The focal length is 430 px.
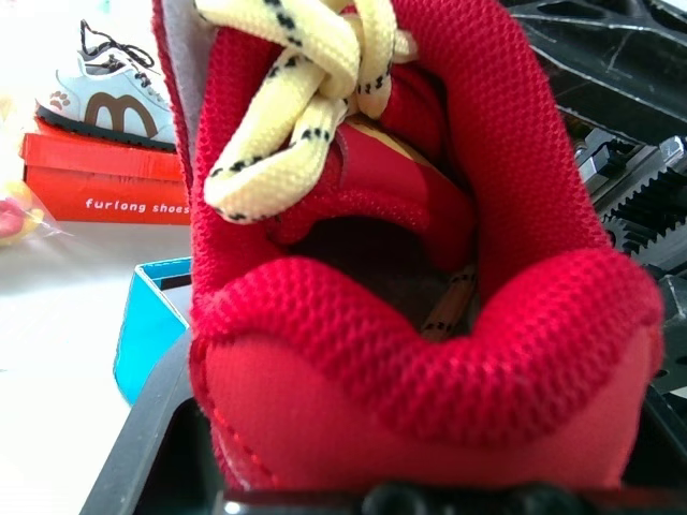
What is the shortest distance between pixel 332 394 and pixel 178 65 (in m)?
0.05

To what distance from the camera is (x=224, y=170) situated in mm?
55

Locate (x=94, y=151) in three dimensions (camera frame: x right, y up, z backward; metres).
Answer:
(-0.172, 0.075, -0.288)

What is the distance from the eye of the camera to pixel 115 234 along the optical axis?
0.42 meters

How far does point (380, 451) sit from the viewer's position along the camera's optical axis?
49mm

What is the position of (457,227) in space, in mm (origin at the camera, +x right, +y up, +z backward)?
(18, 5, -65)

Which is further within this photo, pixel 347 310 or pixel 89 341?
pixel 89 341

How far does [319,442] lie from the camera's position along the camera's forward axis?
0.168ft

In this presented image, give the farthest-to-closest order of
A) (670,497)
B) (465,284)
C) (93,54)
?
(93,54), (465,284), (670,497)

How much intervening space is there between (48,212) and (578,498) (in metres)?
0.47

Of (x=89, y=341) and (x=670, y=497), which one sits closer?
(x=670, y=497)

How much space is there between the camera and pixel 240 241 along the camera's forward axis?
5.9 centimetres

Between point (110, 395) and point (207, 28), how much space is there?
0.28 metres

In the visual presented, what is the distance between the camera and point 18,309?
299 millimetres

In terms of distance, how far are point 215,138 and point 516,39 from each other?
43mm

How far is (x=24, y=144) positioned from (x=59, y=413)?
6.66 inches

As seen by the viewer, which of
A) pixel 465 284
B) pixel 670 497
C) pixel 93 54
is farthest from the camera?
pixel 93 54

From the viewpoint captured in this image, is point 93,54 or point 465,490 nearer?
point 465,490

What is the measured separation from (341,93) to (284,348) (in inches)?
1.37

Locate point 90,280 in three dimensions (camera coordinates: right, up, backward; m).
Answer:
(-0.214, -0.017, -0.354)

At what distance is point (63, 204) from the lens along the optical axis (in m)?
0.40

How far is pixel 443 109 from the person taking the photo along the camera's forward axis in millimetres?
64

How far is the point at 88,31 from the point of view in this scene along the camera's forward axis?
0.31 meters
